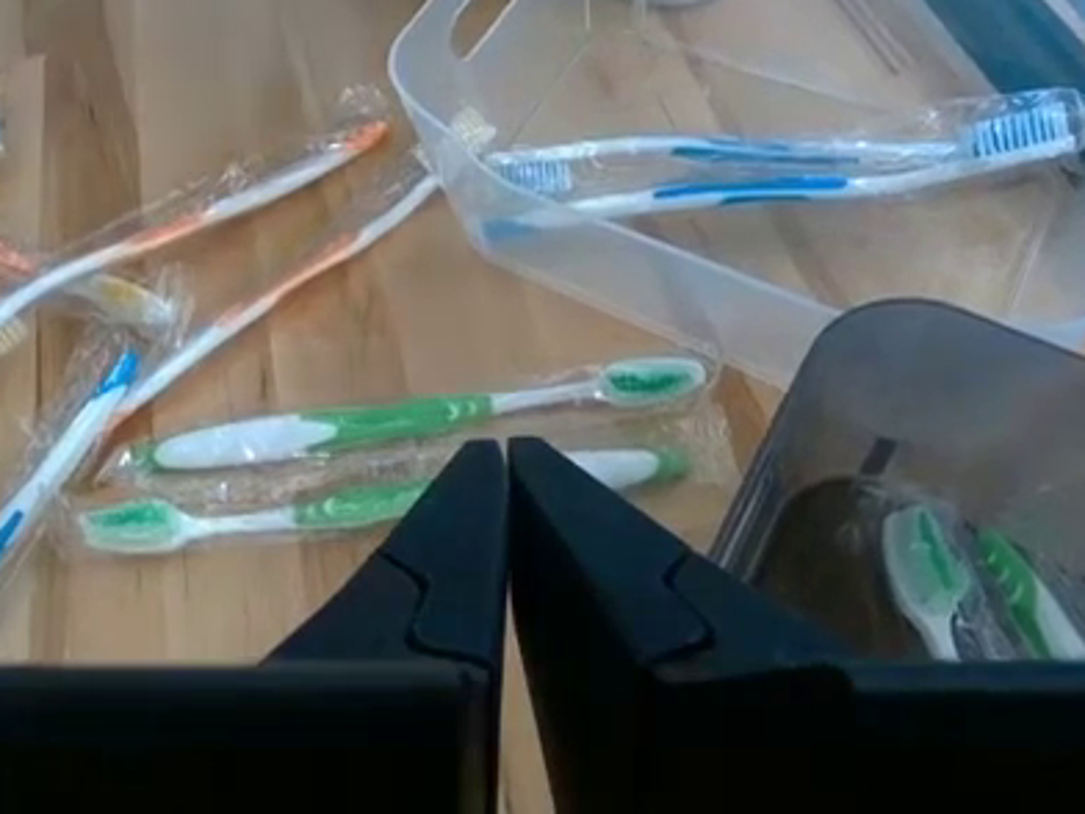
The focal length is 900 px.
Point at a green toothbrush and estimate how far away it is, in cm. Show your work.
Pixel: (649, 380)
Edges: (137, 459), (704, 372)
Apparent size = √((704 - 137)² + (459 - 372)²) = 574 px
True size ≈ 18.3 cm
Depth = focal length × true size / apparent size = 900 × 18.3 / 574 = 28.7 cm
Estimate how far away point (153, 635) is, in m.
0.26
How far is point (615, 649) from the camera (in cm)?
6.3
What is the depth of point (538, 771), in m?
0.23
